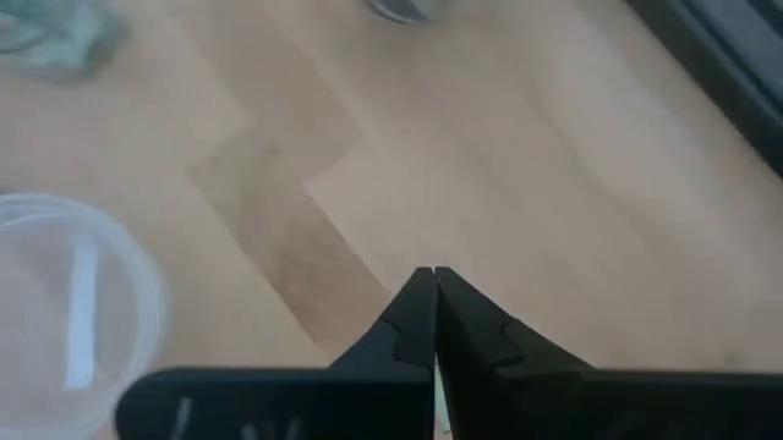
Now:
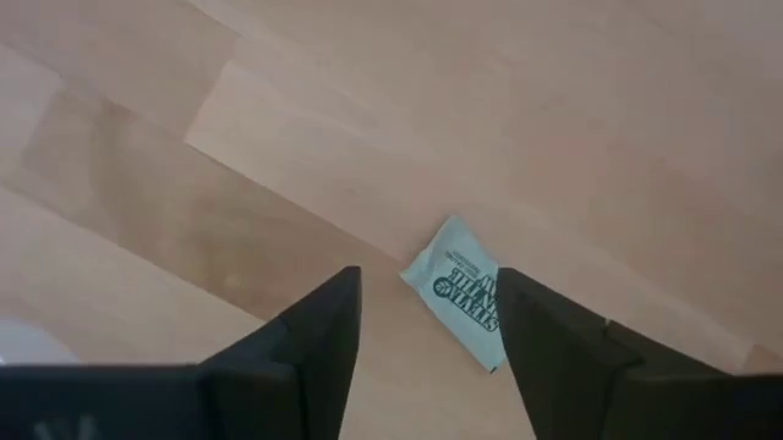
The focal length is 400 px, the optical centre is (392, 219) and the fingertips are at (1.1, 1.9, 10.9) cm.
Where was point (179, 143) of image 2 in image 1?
[300, 187]
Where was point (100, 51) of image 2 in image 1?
[282, 115]
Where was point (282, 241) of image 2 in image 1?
[335, 273]
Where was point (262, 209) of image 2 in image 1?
[331, 247]
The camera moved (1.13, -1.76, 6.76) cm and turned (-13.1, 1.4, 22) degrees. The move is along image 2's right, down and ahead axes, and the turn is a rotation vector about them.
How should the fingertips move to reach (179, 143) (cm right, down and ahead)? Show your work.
Same point in image 1: (300, 187)
Lens distortion: small
Corrected for the turn = (300, 187) rotated by (13.1, -1.4, -22) degrees = (263, 135)
Shift in x = 263 - 179 = 84 px
Pixels from centre = 263 - 392 = -129 px
Depth = (focal length · move right - pixels from centre · move ahead) / shift = (400 · 1.13 - (-129) · 6.76) / 84 = (452 - (-872.04)) / 84 = 1324.04 / 84 = 15.8 cm
Right of the camera = (x - centre x) · depth / focal length = (179 - 392) · 15.8 / 400 = -8.4 cm
Down from the camera = (y - centre y) · depth / focal length = (143 - 219) · 15.8 / 400 = -3.0 cm
Offset = (right, down, depth) - fingertips = (-8.4, -3.0, 15.8) - (1.1, 1.9, 10.9) = (-9.5, -4.9, 4.9) cm
Between the fingers? no
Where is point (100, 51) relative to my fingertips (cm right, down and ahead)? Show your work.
Same point in image 1: (282, 115)
Lens distortion: small
Corrected for the turn = (282, 115) rotated by (13.1, -1.4, -22) degrees = (211, 68)
Shift in x = 211 - 100 = 111 px
Pixels from centre = 211 - 392 = -181 px
Depth = (focal length · move right - pixels from centre · move ahead) / shift = (400 · 1.13 - (-181) · 6.76) / 111 = (452 - (-1223.56)) / 111 = 1675.56 / 111 = 15.1 cm
Right of the camera ≈ -11.2 cm
Down from the camera ≈ -6.4 cm
Offset = (right, down, depth) - fingertips = (-11.2, -6.4, 15.1) - (1.1, 1.9, 10.9) = (-12.3, -8.3, 4.2) cm
Between the fingers? no
